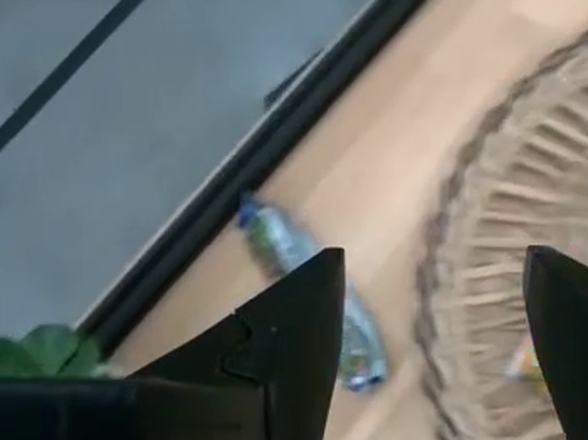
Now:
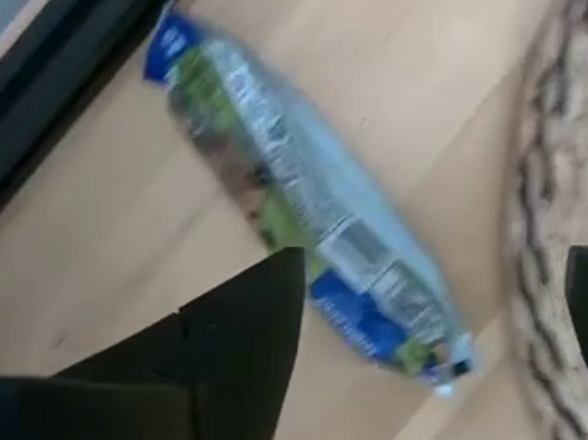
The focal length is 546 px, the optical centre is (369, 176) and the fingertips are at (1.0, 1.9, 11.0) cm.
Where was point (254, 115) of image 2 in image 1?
[280, 242]
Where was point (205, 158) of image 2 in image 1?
[257, 264]
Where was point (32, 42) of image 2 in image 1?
[187, 213]
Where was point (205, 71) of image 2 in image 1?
[260, 223]
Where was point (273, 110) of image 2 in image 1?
[292, 240]
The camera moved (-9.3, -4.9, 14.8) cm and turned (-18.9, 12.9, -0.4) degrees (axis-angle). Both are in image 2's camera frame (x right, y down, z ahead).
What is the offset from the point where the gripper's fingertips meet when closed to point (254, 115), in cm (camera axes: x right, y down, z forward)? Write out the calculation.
Same point in image 1: (280, 242)
Lens distortion: small
Corrected for the turn = (280, 242) rotated by (18.9, -12.9, 0.4) degrees = (143, 56)
Parallax in x = 143 − 254 = -111 px
Pixels from centre = 143 − 369 = -226 px
Depth = (focal length × move right − pixels from centre × move ahead) ÷ parallax = (546 × (-9.3) − (-226) × 14.8) ÷ (-111) = (-5077.8 − (-3344.8)) ÷ (-111) = -1733 ÷ (-111) = 15.6 cm
Right of the camera = (x − centre x) × depth ÷ focal length = (254 − 369) × 15.6 ÷ 546 = -3.3 cm
Down from the camera = (y − centre y) × depth ÷ focal length = (115 − 176) × 15.6 ÷ 546 = -1.7 cm
Offset = (right, down, depth) − fingertips = (-3.3, -1.7, 15.6) − (1.0, 1.9, 11.0) = (-4.3, -3.6, 4.6) cm
Is that point where the fingertips would close? no
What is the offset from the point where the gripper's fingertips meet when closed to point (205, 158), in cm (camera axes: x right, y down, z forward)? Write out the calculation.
Same point in image 1: (257, 264)
Lens distortion: small
Corrected for the turn = (257, 264) rotated by (18.9, -12.9, 0.4) degrees = (119, 80)
Parallax in x = 119 − 205 = -86 px
Pixels from centre = 119 − 369 = -250 px
Depth = (focal length × move right − pixels from centre × move ahead) ÷ parallax = (546 × (-9.3) − (-250) × 14.8) ÷ (-86) = (-5077.8 − (-3700)) ÷ (-86) = -1377.8 ÷ (-86) = 16.0 cm
Right of the camera = (x − centre x) × depth ÷ focal length = (205 − 369) × 16.0 ÷ 546 = -4.8 cm
Down from the camera = (y − centre y) × depth ÷ focal length = (158 − 176) × 16.0 ÷ 546 = -0.5 cm
Offset = (right, down, depth) − fingertips = (-4.8, -0.5, 16.0) − (1.0, 1.9, 11.0) = (-5.8, -2.4, 5.0) cm
Is that point where the fingertips would close? no
